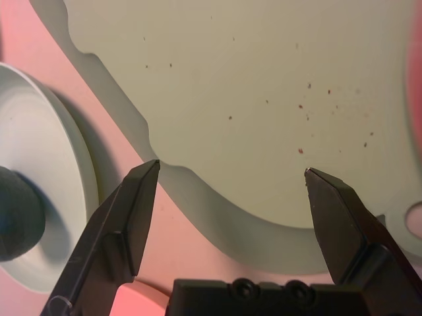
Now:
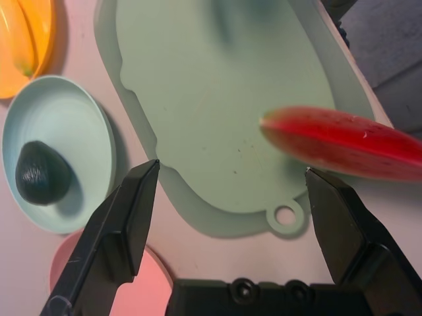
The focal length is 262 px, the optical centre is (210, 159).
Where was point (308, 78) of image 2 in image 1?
out of view
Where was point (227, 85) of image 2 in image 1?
out of view
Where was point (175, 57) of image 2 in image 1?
out of view
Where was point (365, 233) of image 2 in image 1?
on the gripper
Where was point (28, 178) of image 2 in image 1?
out of view
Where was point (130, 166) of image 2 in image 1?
[120, 176]
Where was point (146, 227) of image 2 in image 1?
on the gripper
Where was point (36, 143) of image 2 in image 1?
out of view
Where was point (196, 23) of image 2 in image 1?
out of view
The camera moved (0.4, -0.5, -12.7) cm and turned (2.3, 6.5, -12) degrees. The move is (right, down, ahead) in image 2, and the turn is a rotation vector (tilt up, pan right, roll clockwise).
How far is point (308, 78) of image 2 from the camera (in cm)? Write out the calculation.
Match in image 1: out of view, so can't triangulate
Depth by eye ≈ 23.2 cm
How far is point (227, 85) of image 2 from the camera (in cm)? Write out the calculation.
Match in image 1: out of view, so can't triangulate
Depth by eye ≈ 26.2 cm
